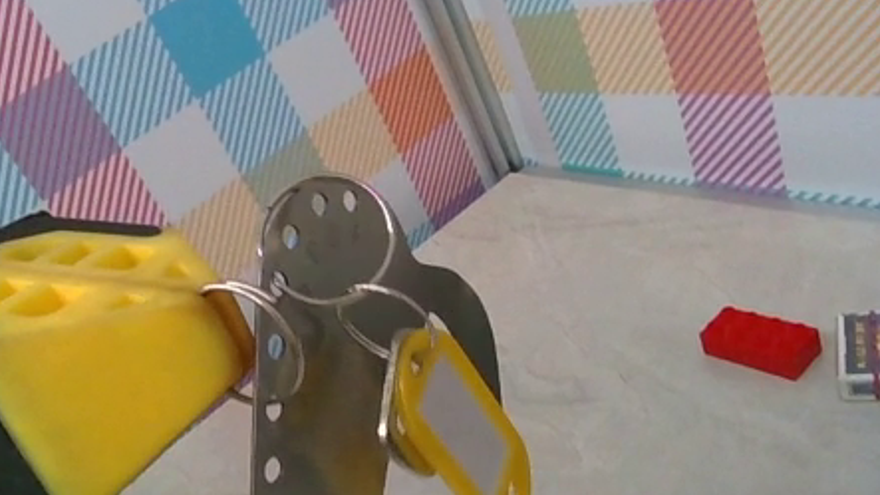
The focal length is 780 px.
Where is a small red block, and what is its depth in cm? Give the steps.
Location: (779, 346)
Edge pixels: (754, 367), (768, 317)
Span in pixels = sqrt((768 - 754)^2 + (367 - 317)^2) = 52 px
True span: about 3.4 cm
Distance from the camera = focal length * true span / span in pixels = 780 * 3.4 / 52 = 51.0 cm
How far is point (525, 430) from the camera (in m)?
0.561
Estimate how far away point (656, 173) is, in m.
0.769
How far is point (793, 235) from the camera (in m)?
0.595
